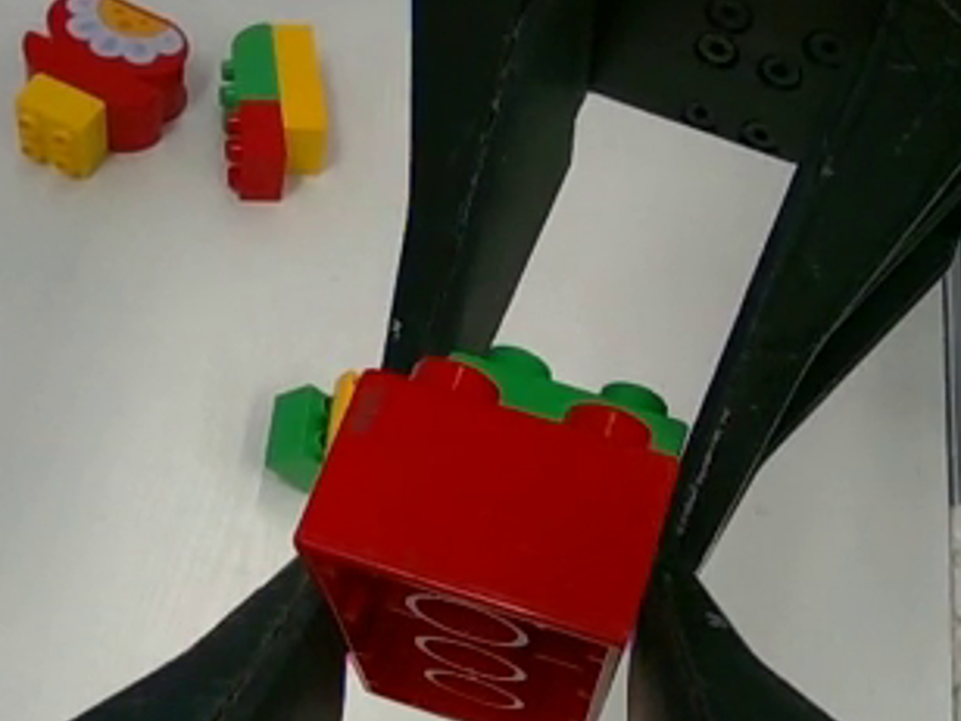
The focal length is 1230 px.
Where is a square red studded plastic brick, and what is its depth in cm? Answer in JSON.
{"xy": [485, 554], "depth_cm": 10.7}
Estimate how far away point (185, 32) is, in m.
0.581
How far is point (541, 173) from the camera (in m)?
0.170
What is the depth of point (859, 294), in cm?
13.7
